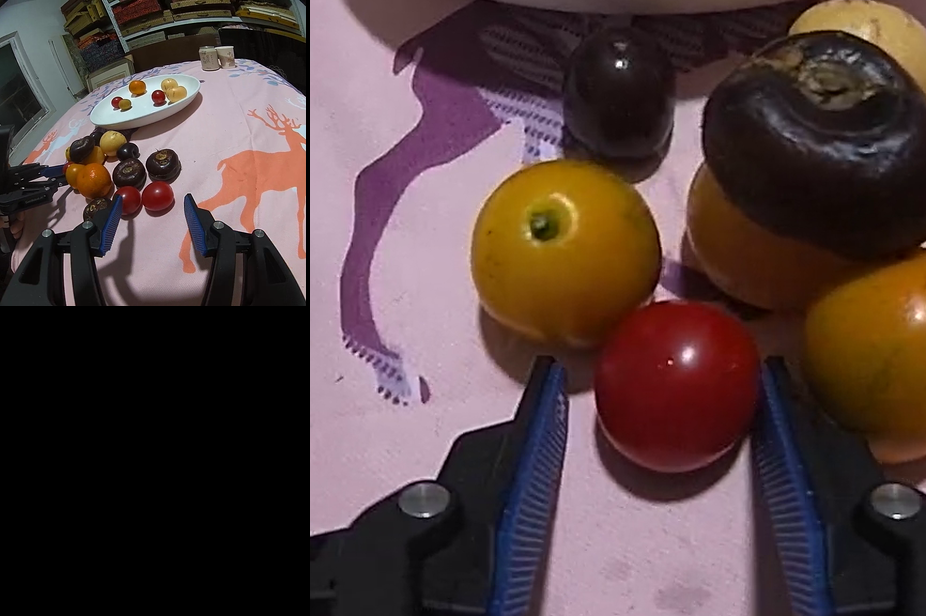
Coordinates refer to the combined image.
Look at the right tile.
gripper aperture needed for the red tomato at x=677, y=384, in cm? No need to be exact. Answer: 3 centimetres, roughly.
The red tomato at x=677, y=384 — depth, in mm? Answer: It's about 103 millimetres away.
